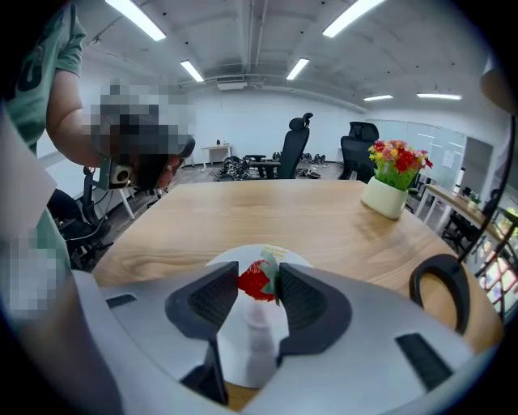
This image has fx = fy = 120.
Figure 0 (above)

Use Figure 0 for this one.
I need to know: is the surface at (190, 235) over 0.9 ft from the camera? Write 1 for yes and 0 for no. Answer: 0
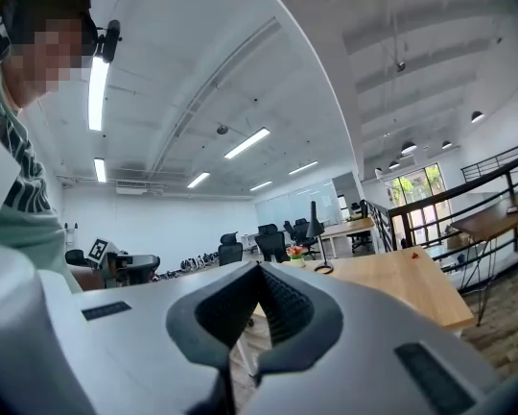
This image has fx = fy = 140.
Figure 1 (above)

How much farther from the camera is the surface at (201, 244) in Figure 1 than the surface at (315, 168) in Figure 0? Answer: 5.1 ft
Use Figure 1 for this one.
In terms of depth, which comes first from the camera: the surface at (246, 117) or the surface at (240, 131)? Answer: the surface at (246, 117)
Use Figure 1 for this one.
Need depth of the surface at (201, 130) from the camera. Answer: 10.5 ft
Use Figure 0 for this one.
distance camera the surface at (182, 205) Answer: 1.0 ft
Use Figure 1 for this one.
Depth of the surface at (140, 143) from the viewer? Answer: 9.1 ft
